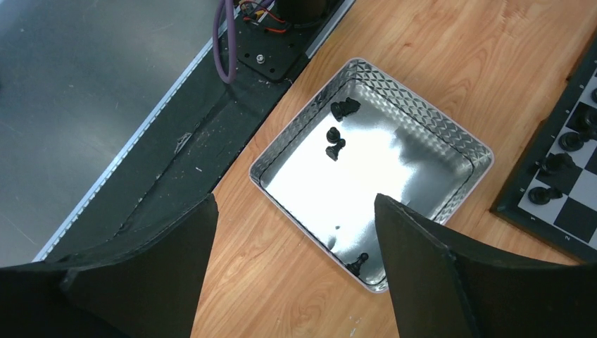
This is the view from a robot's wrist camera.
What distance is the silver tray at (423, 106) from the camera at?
301 mm
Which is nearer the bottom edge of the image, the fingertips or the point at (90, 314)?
the point at (90, 314)
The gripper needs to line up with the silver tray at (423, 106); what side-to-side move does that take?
right by 133 mm
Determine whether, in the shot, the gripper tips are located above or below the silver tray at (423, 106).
below
